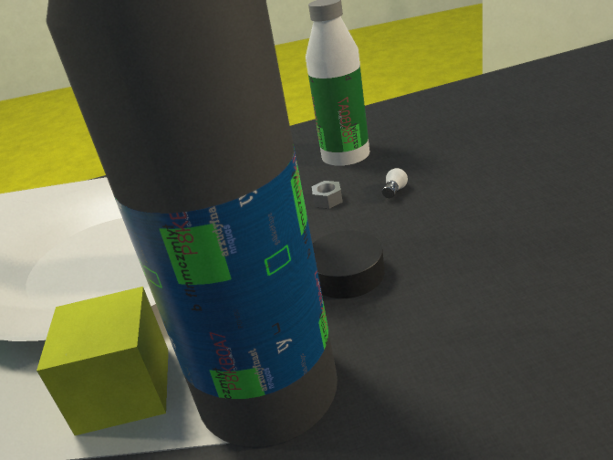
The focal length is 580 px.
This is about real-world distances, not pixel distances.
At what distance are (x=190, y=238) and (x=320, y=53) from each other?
0.338 meters

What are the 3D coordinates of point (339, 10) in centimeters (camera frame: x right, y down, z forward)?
(3.0, -19.8, 52.6)

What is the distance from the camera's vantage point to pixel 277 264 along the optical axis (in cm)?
27.0

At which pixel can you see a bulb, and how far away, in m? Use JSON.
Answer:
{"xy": [394, 182], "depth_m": 0.519}

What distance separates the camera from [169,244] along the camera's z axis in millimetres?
252

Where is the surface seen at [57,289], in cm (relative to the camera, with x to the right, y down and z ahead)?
(-20.8, 5.0, 47.9)

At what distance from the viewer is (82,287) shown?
0.475 m

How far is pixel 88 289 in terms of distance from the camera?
18.57 inches

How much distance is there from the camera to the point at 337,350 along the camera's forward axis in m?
0.379

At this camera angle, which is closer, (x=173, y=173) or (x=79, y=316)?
(x=173, y=173)

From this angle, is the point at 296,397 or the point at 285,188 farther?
the point at 296,397

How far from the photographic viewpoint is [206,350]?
0.939ft

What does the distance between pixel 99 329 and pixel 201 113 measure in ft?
0.590

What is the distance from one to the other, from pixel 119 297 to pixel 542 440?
25.6cm

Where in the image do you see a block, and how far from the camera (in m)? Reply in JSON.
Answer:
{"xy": [106, 361], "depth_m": 0.326}

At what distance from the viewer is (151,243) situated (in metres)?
0.256

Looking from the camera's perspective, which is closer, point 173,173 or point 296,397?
point 173,173

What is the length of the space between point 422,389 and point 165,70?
0.233 meters

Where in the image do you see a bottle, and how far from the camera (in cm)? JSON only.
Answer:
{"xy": [336, 86], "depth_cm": 54.7}

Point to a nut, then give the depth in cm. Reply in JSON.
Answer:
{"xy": [327, 194], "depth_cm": 52.1}

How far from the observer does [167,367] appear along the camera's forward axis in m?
0.387
